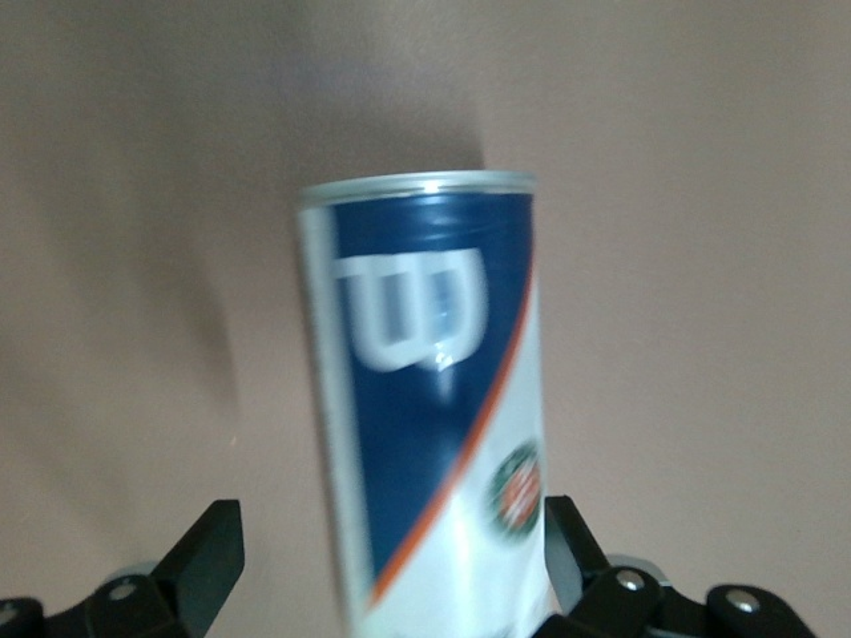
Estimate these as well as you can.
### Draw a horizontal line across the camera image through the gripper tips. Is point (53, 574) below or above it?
below

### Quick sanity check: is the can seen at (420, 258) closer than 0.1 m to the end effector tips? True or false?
true

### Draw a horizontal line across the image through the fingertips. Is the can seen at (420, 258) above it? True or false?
true

